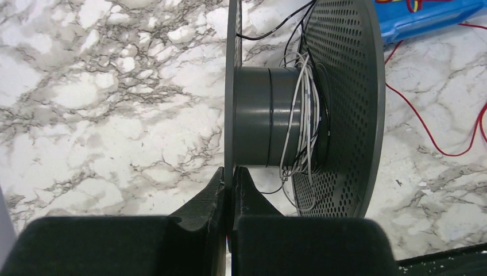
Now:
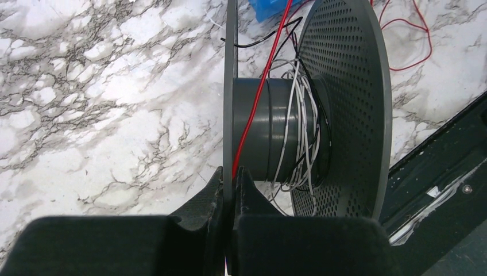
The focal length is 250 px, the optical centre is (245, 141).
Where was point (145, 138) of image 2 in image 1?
[198, 131]
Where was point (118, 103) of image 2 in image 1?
[184, 90]
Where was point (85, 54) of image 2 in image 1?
[169, 34]
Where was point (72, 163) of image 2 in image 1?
[133, 132]
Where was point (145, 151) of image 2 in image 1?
[195, 144]
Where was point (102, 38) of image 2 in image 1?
[187, 22]
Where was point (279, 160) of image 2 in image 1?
moved
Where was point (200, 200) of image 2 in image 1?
on the gripper
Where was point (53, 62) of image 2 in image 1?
[140, 35]
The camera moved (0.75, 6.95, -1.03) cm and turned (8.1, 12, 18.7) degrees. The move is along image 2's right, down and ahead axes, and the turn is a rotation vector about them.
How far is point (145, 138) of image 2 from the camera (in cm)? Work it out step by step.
Same point in image 1: (198, 131)
Lens distortion: small
Without the rotation = (198, 131) rotated by (-8.1, -12, -18.7) degrees = (146, 192)
Disparity in y = 192 - 138 = 54 px
Pixels from centre = 192 - 141 = 51 px
Depth = (focal length * move down - pixels from centre * move ahead) / disparity = (250 * 6.95 - 51 * (-1.03)) / 54 = (1737.5 - (-52.53)) / 54 = 1790.03 / 54 = 33.1 cm
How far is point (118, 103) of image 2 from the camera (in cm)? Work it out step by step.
Same point in image 1: (184, 90)
Lens distortion: small
Without the rotation = (184, 90) rotated by (-8.1, -12, -18.7) degrees = (118, 155)
Disparity in y = 155 - 103 = 52 px
Pixels from centre = 155 - 141 = 14 px
Depth = (focal length * move down - pixels from centre * move ahead) / disparity = (250 * 6.95 - 14 * (-1.03)) / 52 = (1737.5 - (-14.42)) / 52 = 1751.92 / 52 = 33.7 cm
